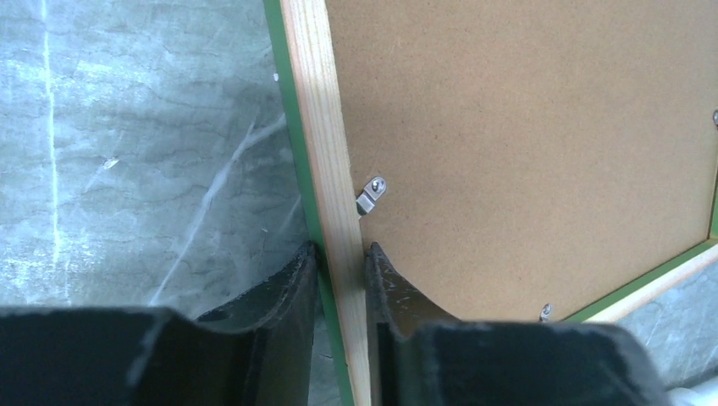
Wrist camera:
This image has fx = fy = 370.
Q: What's the straight distance from the small metal turn clip @ column 368, row 194 over to point column 38, row 137? No need to be exact.
A: Best guess: 0.11 meters.
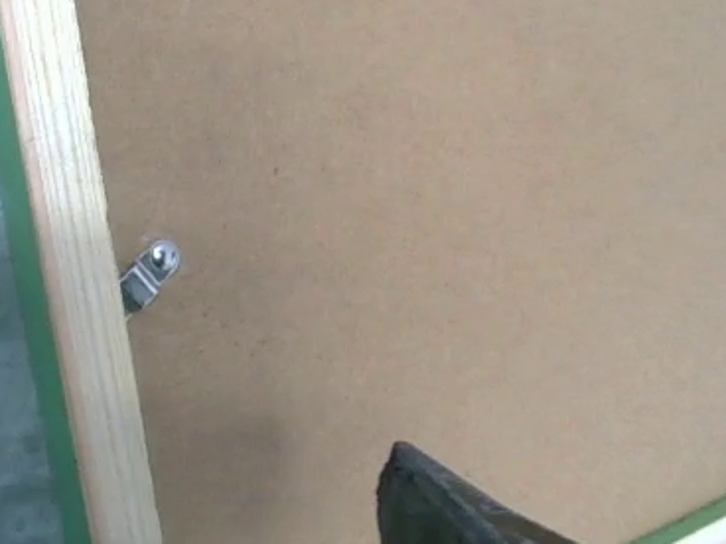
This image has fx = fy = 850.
Q: What's the straight distance from point column 233, row 483 over to the small metal clip @ column 152, row 278? No need to be exact.
A: Best guess: 0.05 meters.
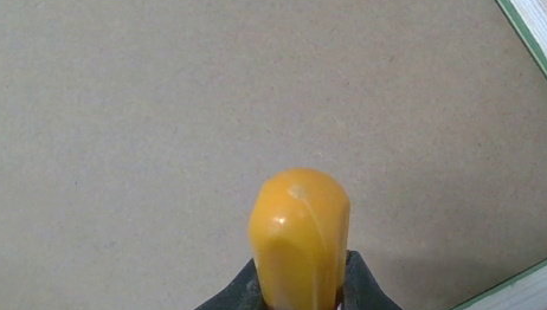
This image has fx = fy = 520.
Q: What's the straight distance from point column 259, row 1 over to the board @ column 114, row 94? No need to be exact.
A: Best guess: 0.08 meters.
